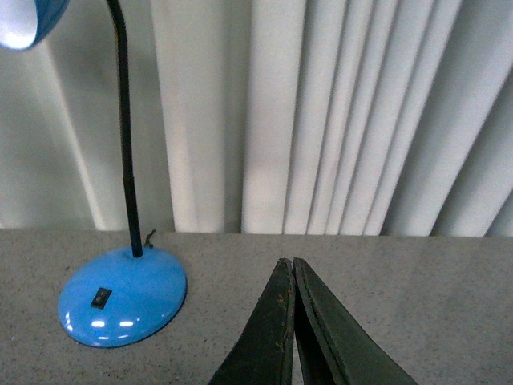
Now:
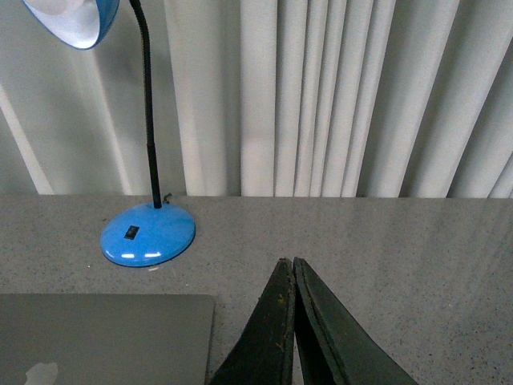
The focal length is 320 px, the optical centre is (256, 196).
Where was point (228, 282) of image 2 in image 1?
hidden
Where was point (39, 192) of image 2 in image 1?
out of view
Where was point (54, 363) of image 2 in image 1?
out of view
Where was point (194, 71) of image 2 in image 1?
[188, 80]
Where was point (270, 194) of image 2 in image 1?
[278, 231]
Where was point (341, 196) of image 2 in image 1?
[363, 234]
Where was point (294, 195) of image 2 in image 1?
[307, 232]
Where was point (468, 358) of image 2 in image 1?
out of view
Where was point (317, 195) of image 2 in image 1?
[335, 232]
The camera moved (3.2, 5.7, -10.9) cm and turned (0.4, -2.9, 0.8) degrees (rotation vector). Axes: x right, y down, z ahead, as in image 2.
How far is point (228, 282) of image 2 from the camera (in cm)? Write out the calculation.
Match in image 1: hidden, so can't triangulate
Depth: about 40.3 cm
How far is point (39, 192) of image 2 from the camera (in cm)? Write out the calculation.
Match in image 1: out of view, so can't triangulate
Depth: about 57.6 cm
